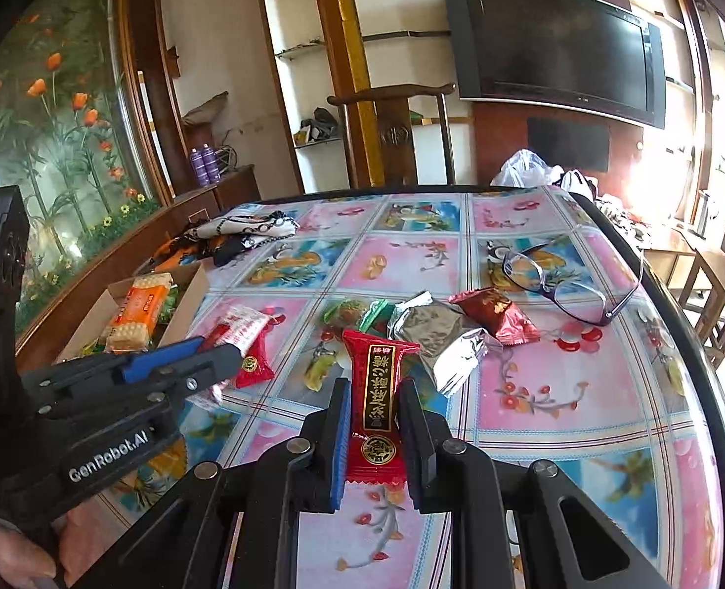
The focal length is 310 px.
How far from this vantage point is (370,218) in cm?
48.3

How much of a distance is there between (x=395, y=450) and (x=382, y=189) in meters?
0.569

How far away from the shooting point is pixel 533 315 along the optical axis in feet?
0.800

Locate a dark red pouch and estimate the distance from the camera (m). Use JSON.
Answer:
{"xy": [496, 313], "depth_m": 0.221}

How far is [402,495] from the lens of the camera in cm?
14.8

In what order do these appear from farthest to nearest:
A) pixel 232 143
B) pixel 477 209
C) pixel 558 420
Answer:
pixel 232 143 → pixel 477 209 → pixel 558 420

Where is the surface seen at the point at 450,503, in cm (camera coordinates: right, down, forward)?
(2.2, 5.3, 6.1)

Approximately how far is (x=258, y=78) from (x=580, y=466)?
6.297ft

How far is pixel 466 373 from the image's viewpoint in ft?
0.662

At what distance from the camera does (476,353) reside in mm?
213

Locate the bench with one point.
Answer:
(718, 284)

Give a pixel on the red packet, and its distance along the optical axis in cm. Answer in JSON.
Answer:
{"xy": [378, 402], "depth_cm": 11.1}

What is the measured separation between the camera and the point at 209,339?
0.158m

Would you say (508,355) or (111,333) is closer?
(508,355)

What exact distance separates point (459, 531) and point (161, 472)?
0.234 meters

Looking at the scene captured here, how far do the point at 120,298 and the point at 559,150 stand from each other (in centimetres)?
181.6

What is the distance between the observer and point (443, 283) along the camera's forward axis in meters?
0.309

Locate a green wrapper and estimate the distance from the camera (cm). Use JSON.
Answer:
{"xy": [343, 313], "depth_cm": 27.3}

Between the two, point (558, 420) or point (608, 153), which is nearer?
point (558, 420)

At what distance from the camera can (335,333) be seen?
27.2 centimetres

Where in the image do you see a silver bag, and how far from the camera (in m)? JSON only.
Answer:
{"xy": [442, 338], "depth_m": 0.215}

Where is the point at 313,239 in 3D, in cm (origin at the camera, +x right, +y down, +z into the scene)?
(-7.6, -8.5, 45.7)
